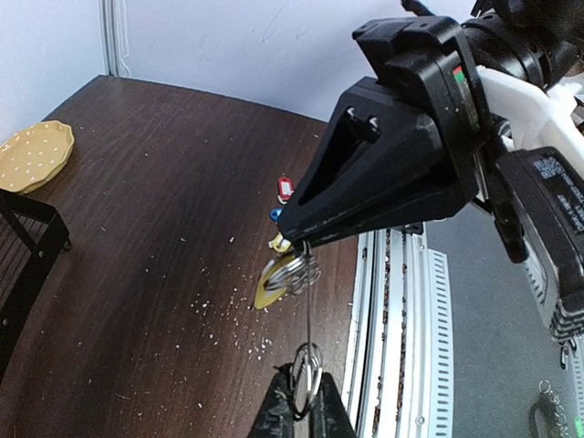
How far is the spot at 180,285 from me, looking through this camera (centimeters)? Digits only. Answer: 36.1
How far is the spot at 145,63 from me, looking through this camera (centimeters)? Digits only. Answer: 65.0
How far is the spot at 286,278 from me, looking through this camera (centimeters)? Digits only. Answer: 14.6
